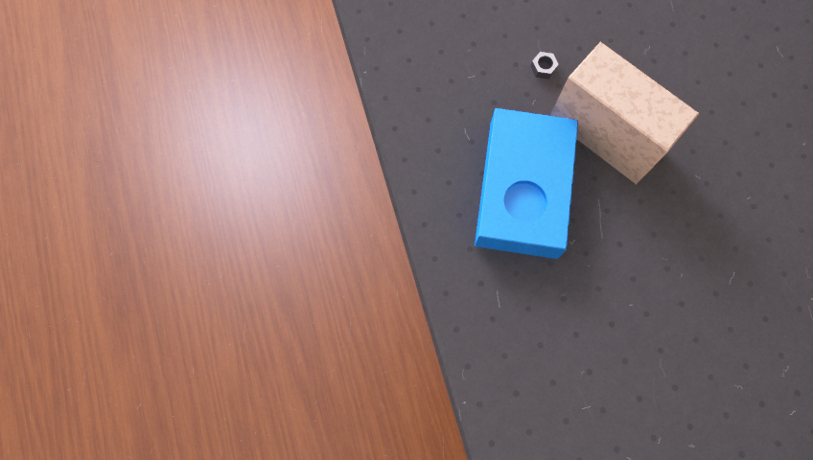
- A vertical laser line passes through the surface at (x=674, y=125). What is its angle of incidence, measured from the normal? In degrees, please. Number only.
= 0
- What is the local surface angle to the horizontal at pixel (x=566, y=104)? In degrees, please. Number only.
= 90
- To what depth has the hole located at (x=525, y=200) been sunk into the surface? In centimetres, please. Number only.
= 0.4
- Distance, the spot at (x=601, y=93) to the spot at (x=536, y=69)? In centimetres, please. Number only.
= 6.0
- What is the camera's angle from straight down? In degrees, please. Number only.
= 16
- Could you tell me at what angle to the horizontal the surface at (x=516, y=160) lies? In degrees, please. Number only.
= 0
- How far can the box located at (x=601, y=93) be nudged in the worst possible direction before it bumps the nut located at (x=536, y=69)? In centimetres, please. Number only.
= 1.5
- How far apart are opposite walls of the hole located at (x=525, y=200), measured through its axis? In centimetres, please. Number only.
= 2.2
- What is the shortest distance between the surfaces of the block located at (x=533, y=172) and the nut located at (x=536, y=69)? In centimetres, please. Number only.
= 3.3
